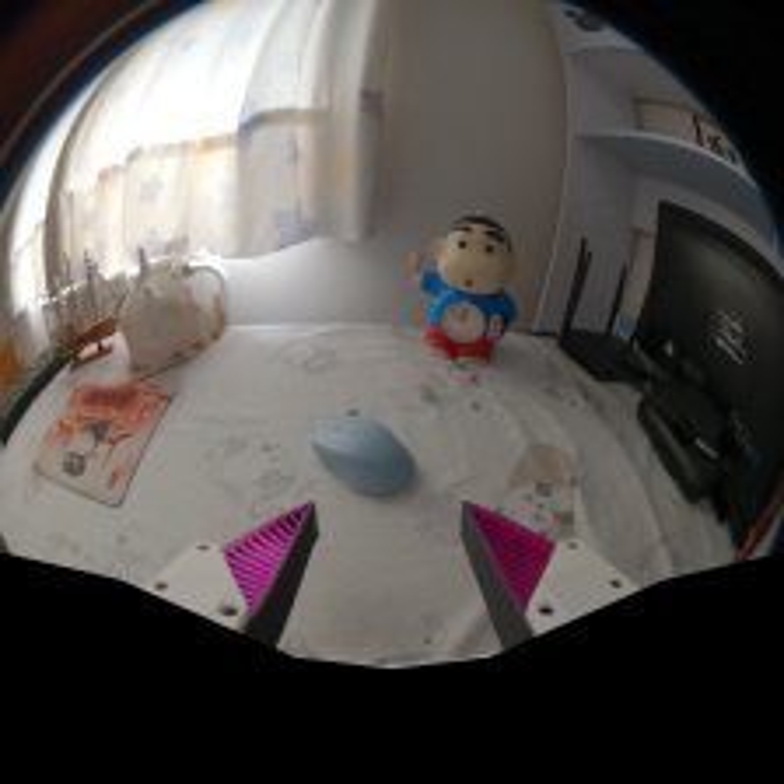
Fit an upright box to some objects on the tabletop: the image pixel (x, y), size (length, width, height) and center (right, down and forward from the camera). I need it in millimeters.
light blue computer mouse: [365, 456], [85, 52, 35], [-27, 60, 270] mm

